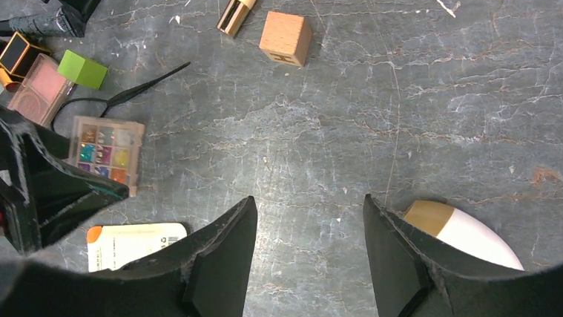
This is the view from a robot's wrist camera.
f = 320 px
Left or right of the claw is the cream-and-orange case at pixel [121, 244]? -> Left, I think.
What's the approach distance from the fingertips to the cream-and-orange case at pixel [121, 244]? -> Around 2.1 inches forward.
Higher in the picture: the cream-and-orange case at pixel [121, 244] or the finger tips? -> In the picture, the finger tips appear higher than the cream-and-orange case at pixel [121, 244].
